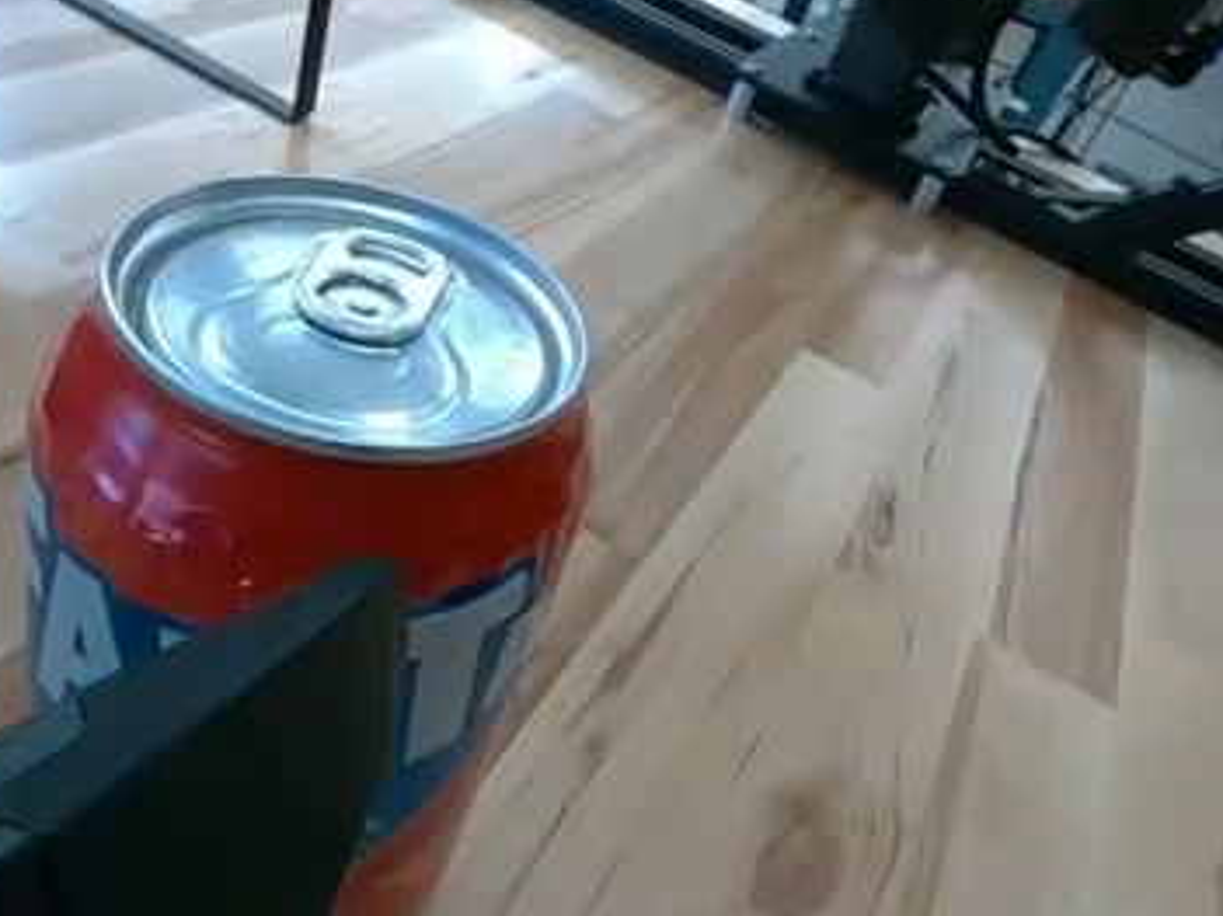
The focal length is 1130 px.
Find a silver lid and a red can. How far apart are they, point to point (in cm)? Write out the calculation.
Silver lid: at (329, 311), depth ≈ 12.8 cm
Red can: at (304, 409), depth ≈ 11.6 cm
Gap in the image plane ≈ 1.1 cm
Depth gap = 12.8 − 11.6 = 1.2 cm
Total distance = √(gap in the image plane² + depth gap²) = √(1.1² + 1.2²) = 1.6 cm
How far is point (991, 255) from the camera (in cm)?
55.7
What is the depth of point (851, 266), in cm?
49.0
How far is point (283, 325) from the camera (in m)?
0.125
